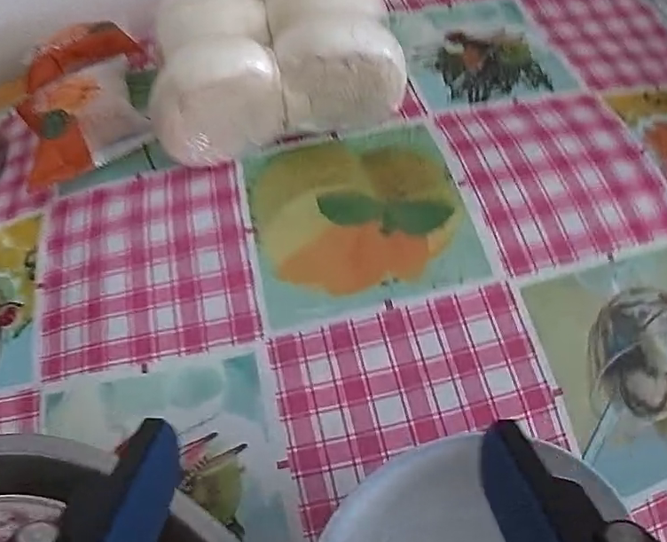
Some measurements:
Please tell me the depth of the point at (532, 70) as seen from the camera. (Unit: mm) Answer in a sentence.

From the viewpoint of this photo, the point at (532, 70) is 353 millimeters away.

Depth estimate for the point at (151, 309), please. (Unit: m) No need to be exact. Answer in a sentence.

The distance between the lens and the point at (151, 309) is 0.27 meters.

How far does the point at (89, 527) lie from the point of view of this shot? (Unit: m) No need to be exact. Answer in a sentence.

The point at (89, 527) has a depth from the camera of 0.08 meters.

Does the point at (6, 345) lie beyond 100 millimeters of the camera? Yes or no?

yes

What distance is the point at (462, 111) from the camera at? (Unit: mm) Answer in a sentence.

The point at (462, 111) is at a depth of 333 millimeters.

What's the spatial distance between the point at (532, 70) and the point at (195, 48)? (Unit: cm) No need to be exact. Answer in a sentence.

The estimated distance from the point at (195, 48) to the point at (532, 70) is 23 centimeters.

